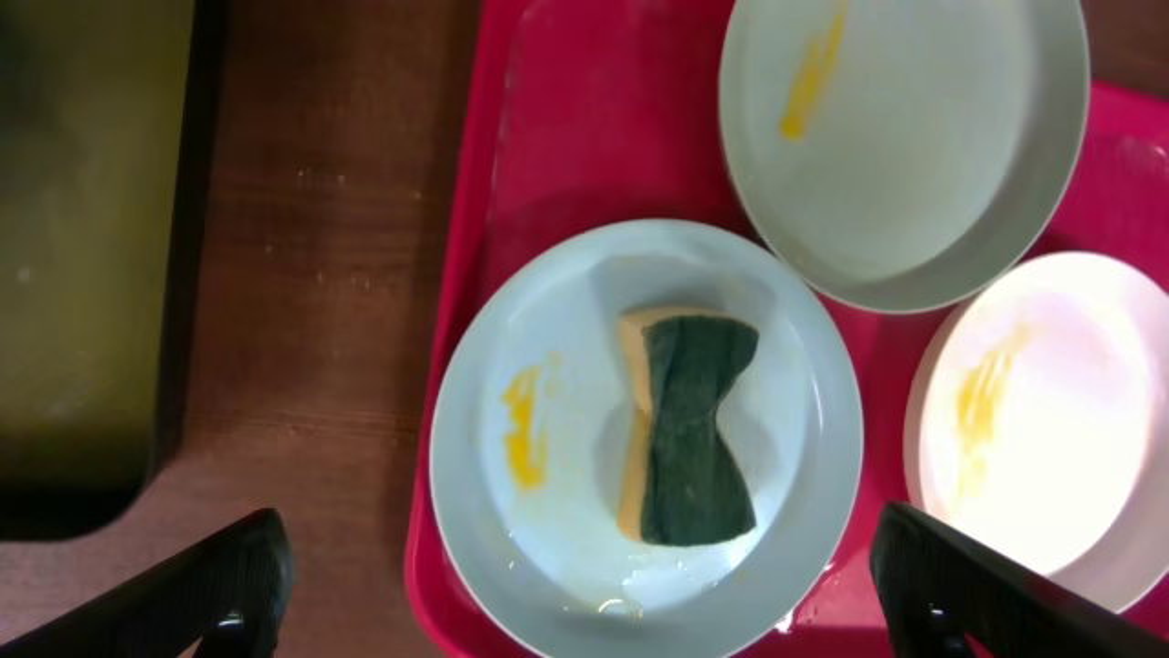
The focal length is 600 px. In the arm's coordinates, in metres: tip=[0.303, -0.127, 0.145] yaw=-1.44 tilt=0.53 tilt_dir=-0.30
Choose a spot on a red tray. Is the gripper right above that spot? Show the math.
Red tray: at (590, 136)
Going straight down, the gripper lands at: (495, 419)
Offset right in the image ~ 0.039 m
Offset up in the image ~ 0.120 m
Image right, in the arm's axes = (cos(yaw), sin(yaw)) = (cos(-1.44), sin(-1.44)) = (0.130, -0.991)
Image up, in the arm's axes = (-sin(yaw), cos(yaw)) = (0.991, 0.130)
Move = offset right * image right + offset up * image up = 0.039 * (0.130, -0.991) + 0.120 * (0.991, 0.130) = (0.124, -0.023) m
Goal = tip + move = (0.303, -0.127) + (0.124, -0.023) = (0.427, -0.150) m
Length of the move = sqrt(0.124**2 + (-0.023)**2) = 0.126 m
Lined up (within 0.02 m)? 0.126 >= 0.02, so no
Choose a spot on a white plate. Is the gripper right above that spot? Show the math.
White plate: at (590, 593)
Going straight down, the gripper lands at: (495, 419)
Offset right in the image ~ 0.042 m
Offset up in the image ~ -0.076 m
Image right, in the arm's axes = (cos(yaw), sin(yaw)) = (cos(-1.44), sin(-1.44)) = (0.130, -0.991)
Image up, in the arm's axes = (-sin(yaw), cos(yaw)) = (0.991, 0.130)
Move = offset right * image right + offset up * image up = 0.042 * (0.130, -0.991) + (-0.076) * (0.991, 0.130) = (-0.070, -0.052) m
Goal = tip + move = (0.303, -0.127) + (-0.070, -0.052) = (0.233, -0.179) m
Length of the move = sqrt((-0.070)**2 + (-0.052)**2) = 0.087 m
Lined up (within 0.02 m)? 0.087 >= 0.02, so no
